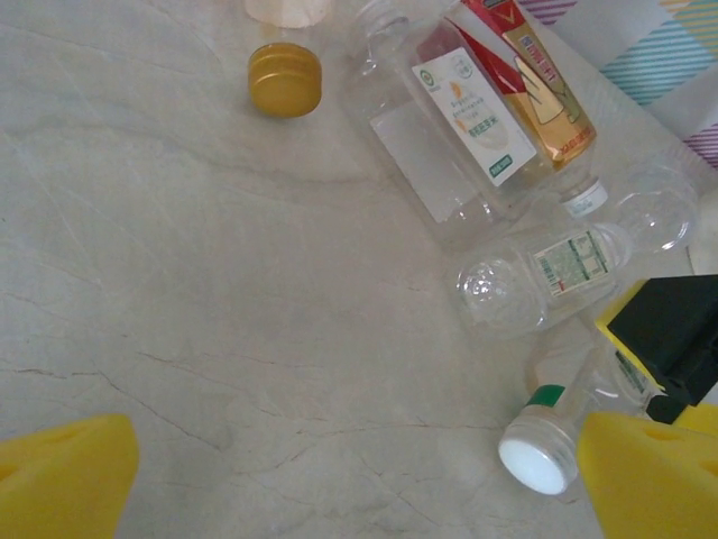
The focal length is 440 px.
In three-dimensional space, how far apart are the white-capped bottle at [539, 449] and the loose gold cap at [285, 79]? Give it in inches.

9.2 in

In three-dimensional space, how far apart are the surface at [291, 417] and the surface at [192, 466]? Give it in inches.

1.9 in

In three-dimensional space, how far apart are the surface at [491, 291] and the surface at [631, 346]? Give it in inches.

2.9 in

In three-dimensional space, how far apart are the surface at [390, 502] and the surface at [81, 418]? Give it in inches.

5.9 in

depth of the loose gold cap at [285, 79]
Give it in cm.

22.4 cm

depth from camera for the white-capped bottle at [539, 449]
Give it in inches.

9.0 in

